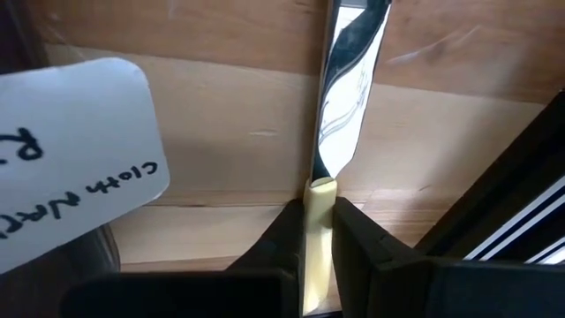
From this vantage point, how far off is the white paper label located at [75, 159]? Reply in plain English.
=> The camera is separated from the white paper label located at [75, 159] by 1.9 inches.
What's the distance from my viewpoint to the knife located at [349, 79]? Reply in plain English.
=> The distance between the lens and the knife located at [349, 79] is 2.8 inches.
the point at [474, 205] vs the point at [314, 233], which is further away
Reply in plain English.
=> In this photo, of the point at [474, 205] and the point at [314, 233], the more distant one is the point at [474, 205].
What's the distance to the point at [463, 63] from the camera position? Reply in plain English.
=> The point at [463, 63] is at a depth of 3.0 inches.
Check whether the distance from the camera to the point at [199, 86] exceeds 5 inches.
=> nope
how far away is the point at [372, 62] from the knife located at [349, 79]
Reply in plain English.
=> From the knife located at [349, 79] to the point at [372, 62] it is 0.3 inches.
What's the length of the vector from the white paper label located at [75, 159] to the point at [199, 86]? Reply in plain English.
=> The white paper label located at [75, 159] and the point at [199, 86] sit about 1.2 inches from each other.
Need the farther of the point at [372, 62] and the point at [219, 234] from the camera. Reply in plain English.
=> When the point at [372, 62] and the point at [219, 234] are compared by camera distance, the farther is the point at [219, 234].
